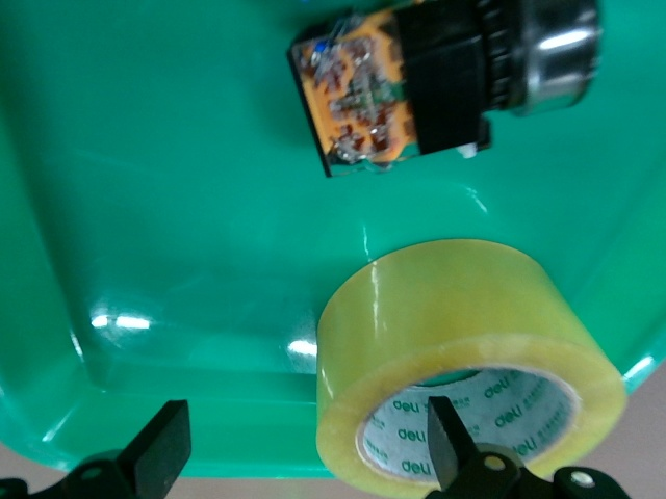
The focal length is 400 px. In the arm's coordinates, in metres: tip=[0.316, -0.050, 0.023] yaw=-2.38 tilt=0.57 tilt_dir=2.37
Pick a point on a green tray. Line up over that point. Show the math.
Green tray: at (181, 239)
Going straight down, the gripper lands at: (310, 406)
Error right in the image ~ -0.044 m
Error up in the image ~ 0.064 m
Image right, in the arm's axes = (cos(yaw), sin(yaw)) = (cos(-2.38), sin(-2.38)) = (-0.724, -0.690)
Image up, in the arm's axes = (-sin(yaw), cos(yaw)) = (0.690, -0.724)
Move = error right * image right + error up * image up = -0.044 * (-0.724, -0.690) + 0.064 * (0.690, -0.724) = (0.076, -0.016) m
New position = tip + move = (0.316, -0.050) + (0.076, -0.016) = (0.392, -0.066) m
Length of the move = sqrt(0.076**2 + (-0.016)**2) = 0.078 m
Lined up before the move (within 0.02 m)? 0.078 >= 0.02, so no
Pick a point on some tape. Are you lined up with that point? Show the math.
Tape: at (461, 319)
Going straight down, the gripper lands at: (310, 406)
Error right in the image ~ 0.051 m
Error up in the image ~ 0.054 m
Image right, in the arm's axes = (cos(yaw), sin(yaw)) = (cos(-2.38), sin(-2.38)) = (-0.724, -0.690)
Image up, in the arm's axes = (-sin(yaw), cos(yaw)) = (0.690, -0.724)
Move = error right * image right + error up * image up = 0.051 * (-0.724, -0.690) + 0.054 * (0.690, -0.724) = (0.000, -0.074) m
New position = tip + move = (0.316, -0.050) + (0.000, -0.074) = (0.316, -0.124) m
Length of the move = sqrt(0.000**2 + (-0.074)**2) = 0.074 m
Lined up (within 0.02 m)? 0.074 >= 0.02, so no
